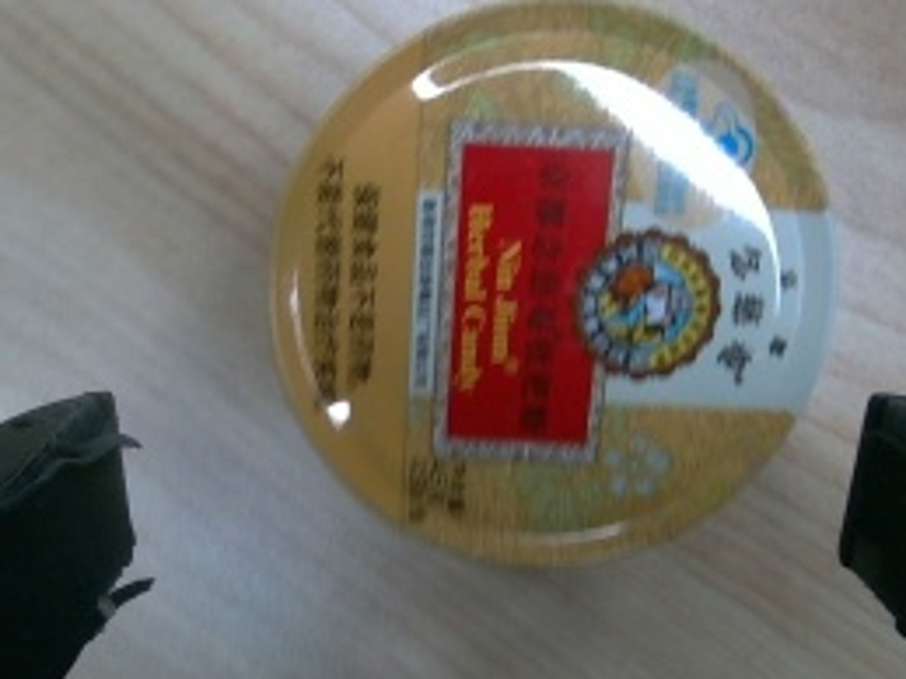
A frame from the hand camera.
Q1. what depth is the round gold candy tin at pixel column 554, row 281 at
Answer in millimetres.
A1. 91 millimetres

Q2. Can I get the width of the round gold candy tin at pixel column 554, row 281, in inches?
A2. 2.6 inches

